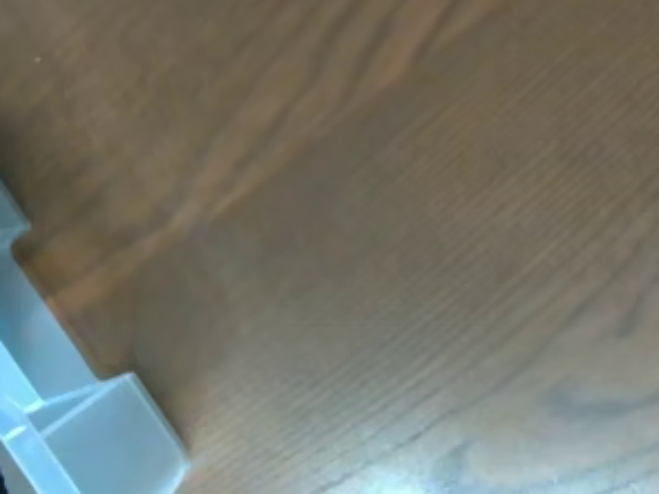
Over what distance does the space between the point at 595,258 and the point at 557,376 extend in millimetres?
65

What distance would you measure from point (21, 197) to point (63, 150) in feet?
0.126

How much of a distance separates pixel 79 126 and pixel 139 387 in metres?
0.152

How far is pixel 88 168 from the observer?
0.414 metres

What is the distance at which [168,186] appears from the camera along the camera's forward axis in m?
0.406

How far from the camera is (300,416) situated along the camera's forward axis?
40.3 centimetres

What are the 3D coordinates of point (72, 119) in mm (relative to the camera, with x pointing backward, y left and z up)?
(-413, 145, 72)

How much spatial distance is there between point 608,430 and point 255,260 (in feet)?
0.683

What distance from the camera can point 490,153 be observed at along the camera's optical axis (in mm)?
374

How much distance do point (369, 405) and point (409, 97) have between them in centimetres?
16.7

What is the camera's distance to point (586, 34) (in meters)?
0.362

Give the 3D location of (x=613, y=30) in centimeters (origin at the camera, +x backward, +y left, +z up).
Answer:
(-36.0, -14.2, 10.8)

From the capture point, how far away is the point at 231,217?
0.401 m

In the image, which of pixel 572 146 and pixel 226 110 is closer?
pixel 572 146

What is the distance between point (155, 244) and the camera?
0.410 m

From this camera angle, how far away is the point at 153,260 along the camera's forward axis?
0.411 metres

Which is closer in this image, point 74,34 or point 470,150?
point 470,150

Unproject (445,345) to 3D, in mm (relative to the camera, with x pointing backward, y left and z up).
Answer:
(-386, -62, -53)

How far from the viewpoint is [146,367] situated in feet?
1.367

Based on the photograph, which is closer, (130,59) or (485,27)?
(485,27)

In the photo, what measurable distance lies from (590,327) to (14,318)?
1.011 feet
